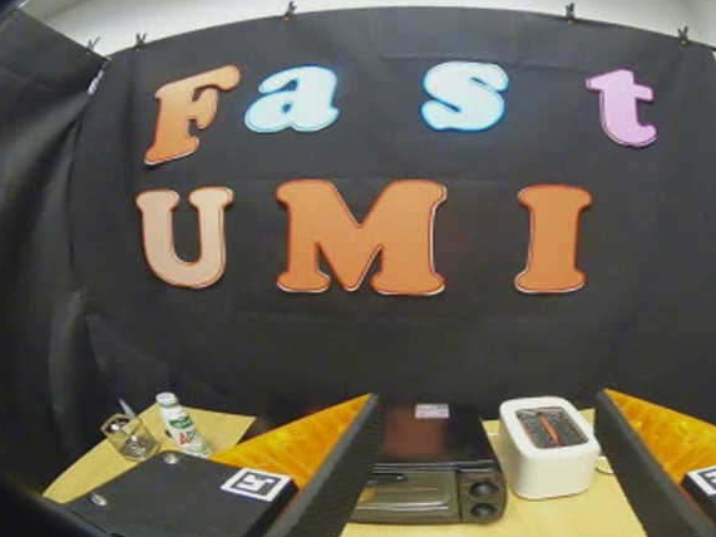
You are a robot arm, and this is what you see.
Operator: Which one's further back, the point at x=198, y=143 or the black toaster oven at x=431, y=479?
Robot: the point at x=198, y=143
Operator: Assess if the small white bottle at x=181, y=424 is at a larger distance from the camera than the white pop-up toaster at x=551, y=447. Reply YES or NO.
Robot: YES
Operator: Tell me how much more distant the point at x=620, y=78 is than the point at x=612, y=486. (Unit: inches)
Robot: about 11.2 inches
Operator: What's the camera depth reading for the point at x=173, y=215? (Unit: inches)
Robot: about 39.3 inches
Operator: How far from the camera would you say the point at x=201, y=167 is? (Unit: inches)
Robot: about 38.2 inches
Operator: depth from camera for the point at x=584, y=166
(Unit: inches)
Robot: about 31.7 inches
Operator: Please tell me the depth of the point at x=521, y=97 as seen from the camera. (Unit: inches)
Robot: about 32.2 inches
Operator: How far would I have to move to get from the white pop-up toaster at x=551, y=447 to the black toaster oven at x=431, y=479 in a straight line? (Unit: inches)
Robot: about 7.7 inches
